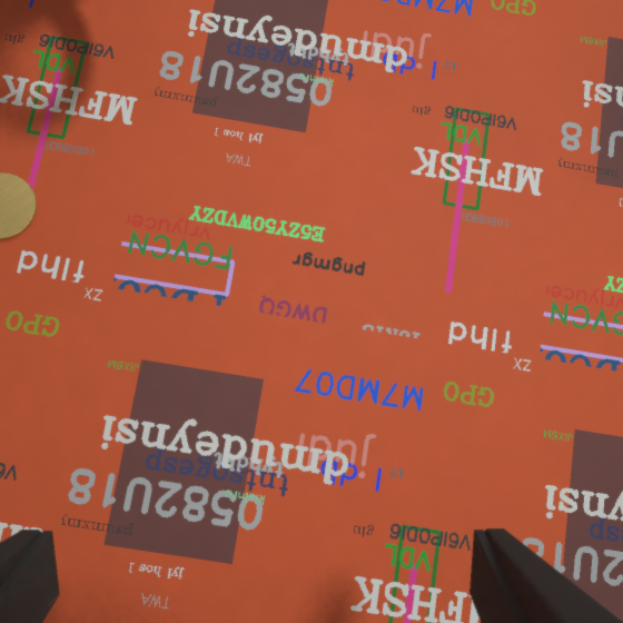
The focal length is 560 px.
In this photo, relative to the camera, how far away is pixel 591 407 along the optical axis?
0.653 feet

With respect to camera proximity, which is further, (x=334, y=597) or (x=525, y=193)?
(x=525, y=193)

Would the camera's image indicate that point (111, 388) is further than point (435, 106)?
No

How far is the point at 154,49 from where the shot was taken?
0.210m

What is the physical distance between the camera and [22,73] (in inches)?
8.09

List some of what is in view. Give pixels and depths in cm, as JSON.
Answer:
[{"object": "coin", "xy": [16, 206], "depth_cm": 19.6}]

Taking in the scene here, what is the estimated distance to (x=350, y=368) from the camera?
0.645 feet

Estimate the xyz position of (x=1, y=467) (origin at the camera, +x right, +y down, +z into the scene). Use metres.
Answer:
(-0.103, 0.052, 0.186)

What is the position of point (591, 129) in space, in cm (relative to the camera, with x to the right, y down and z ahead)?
(10.7, -7.0, 21.5)

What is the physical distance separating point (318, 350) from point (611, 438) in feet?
0.355

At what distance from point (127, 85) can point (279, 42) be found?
0.195 ft

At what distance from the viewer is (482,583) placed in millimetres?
112

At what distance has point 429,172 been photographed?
209mm

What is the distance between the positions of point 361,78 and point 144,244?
102 millimetres

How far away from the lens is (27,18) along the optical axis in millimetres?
209

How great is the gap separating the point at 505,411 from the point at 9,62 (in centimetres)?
22.0

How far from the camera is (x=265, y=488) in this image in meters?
0.189
